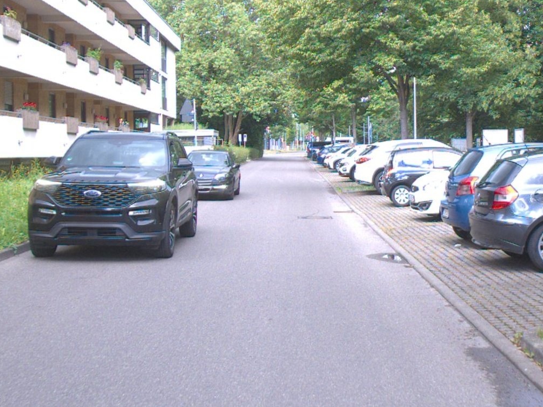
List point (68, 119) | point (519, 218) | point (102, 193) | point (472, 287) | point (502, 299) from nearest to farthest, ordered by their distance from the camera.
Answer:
point (502, 299), point (472, 287), point (519, 218), point (102, 193), point (68, 119)

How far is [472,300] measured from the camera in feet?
28.8

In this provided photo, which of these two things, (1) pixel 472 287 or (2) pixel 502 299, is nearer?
(2) pixel 502 299

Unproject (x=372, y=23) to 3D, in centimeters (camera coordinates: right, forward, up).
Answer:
(328, 2817, 560)

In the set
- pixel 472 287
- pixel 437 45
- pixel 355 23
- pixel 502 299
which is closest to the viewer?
pixel 502 299

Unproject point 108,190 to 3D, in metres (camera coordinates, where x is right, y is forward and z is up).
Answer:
(-2.23, 12.22, 0.18)

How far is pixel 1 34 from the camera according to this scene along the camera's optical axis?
27653 millimetres

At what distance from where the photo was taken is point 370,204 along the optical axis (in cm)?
2447

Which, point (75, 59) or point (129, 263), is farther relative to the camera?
point (75, 59)

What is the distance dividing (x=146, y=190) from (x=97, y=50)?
37973 mm

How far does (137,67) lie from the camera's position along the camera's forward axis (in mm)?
58799

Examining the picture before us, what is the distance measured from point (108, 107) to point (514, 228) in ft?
135

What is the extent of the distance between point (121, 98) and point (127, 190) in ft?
117

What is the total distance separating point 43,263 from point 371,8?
62.0 ft

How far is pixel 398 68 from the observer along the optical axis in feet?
99.7

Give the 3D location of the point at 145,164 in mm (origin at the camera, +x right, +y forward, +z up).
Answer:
(-1962, 13832, 591)

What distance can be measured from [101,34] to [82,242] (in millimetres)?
31350

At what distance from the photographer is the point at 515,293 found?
9104mm

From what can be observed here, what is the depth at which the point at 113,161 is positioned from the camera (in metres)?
14.7

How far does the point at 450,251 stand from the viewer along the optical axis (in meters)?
13.0

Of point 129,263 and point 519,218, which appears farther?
point 129,263

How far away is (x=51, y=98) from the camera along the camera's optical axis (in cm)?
3919

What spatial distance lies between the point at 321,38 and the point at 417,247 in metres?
18.4
